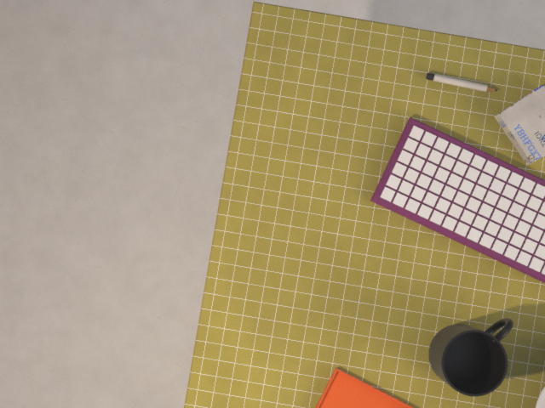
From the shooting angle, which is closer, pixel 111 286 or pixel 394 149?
pixel 394 149

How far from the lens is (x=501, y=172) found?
4.400 feet

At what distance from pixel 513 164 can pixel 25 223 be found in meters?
1.069

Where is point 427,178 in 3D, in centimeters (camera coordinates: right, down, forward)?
(21.5, -3.5, 134.0)

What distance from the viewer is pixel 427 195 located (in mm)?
1339

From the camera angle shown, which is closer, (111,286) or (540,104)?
(540,104)

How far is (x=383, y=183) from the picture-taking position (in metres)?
1.343

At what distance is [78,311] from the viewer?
1987 millimetres

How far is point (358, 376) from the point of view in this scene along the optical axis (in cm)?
134.4

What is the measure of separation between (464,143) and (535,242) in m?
0.169

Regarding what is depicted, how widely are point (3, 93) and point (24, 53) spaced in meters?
0.094

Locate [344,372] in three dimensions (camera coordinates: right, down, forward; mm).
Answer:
(100, 234, 1334)

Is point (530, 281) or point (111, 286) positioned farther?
point (111, 286)

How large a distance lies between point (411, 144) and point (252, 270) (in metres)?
0.285

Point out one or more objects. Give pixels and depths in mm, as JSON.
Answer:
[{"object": "pen", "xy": [459, 82], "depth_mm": 1355}, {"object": "box", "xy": [526, 125], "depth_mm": 1333}]

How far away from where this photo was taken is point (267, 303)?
4.425 feet

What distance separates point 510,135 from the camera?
52.96 inches

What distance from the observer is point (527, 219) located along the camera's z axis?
1.338m
